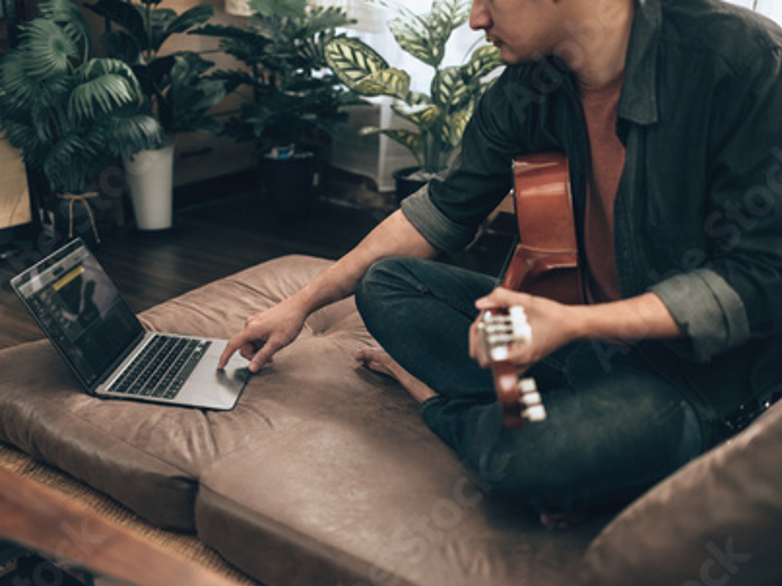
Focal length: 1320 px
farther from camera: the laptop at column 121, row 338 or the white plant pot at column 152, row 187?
the white plant pot
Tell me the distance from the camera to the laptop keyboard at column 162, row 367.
about 2.35 meters
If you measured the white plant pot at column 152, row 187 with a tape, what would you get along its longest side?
about 0.24 meters
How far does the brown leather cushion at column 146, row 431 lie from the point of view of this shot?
about 2.16 meters
